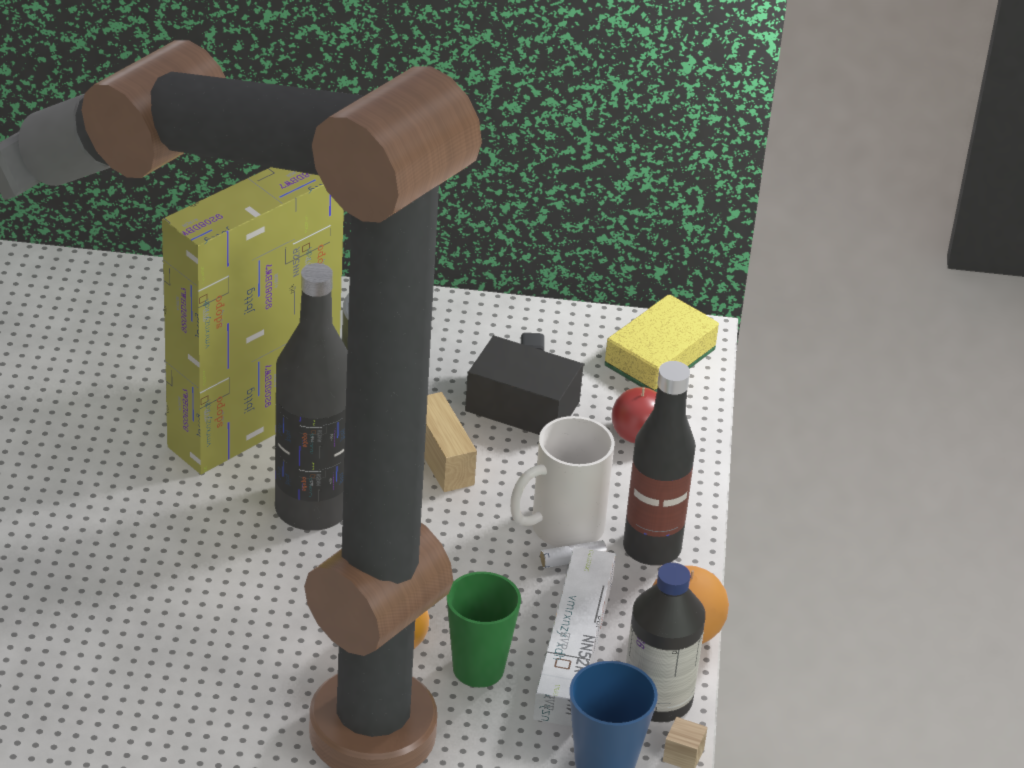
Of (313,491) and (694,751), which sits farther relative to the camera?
(313,491)

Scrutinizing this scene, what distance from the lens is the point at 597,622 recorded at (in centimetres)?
275.4

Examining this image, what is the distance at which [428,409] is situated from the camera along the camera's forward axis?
2960 millimetres

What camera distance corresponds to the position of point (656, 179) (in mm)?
3216

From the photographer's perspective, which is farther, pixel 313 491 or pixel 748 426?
pixel 748 426

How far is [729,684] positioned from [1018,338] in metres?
0.913

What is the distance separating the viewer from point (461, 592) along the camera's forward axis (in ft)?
8.901

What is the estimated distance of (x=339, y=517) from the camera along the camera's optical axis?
9.474 ft

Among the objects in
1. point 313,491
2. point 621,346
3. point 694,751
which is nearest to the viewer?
point 694,751

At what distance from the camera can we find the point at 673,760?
266.6 cm

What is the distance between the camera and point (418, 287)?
7.535ft

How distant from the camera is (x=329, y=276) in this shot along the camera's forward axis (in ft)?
8.899

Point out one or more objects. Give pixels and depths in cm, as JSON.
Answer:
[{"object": "cup", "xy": [610, 714], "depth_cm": 266.7}, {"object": "cube", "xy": [685, 743], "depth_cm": 264.9}]

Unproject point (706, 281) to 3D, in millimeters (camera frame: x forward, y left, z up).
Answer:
(3302, -225, 118)

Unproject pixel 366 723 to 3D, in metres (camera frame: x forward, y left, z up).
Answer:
(2.617, 0.133, -0.311)

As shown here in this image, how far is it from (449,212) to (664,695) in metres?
0.794

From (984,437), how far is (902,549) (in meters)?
0.292

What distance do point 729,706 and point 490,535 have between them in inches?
39.48
